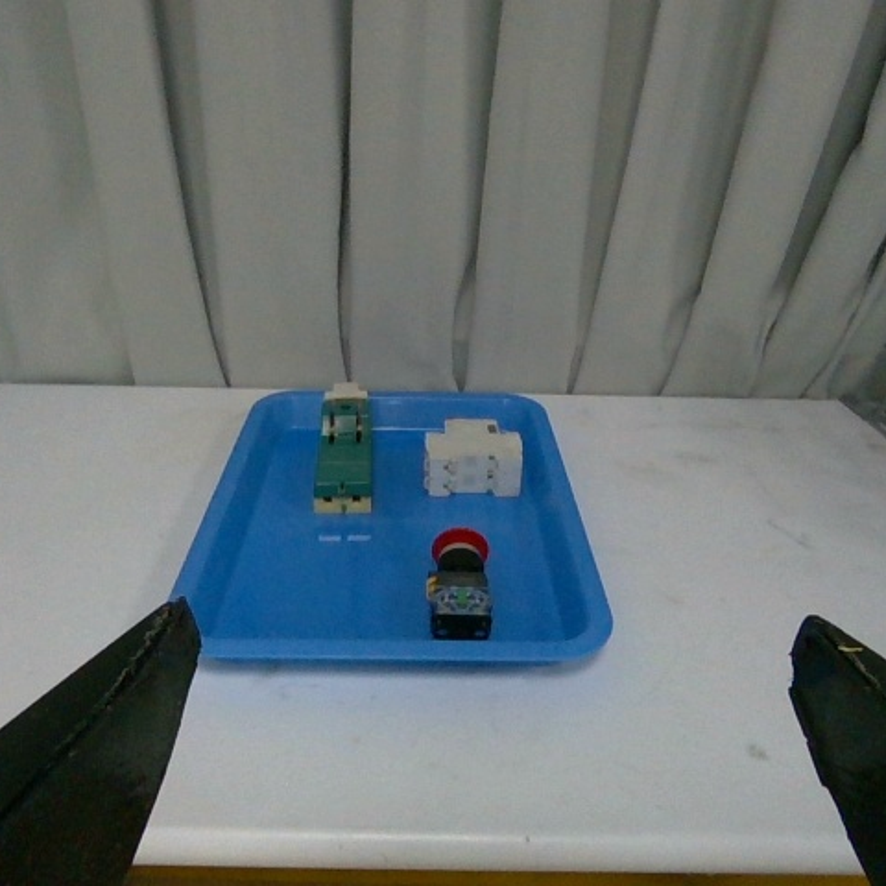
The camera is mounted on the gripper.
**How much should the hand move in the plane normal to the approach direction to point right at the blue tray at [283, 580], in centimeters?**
Left 9.9 cm; down 25.7 cm

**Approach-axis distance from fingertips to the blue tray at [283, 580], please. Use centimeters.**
31.5 cm

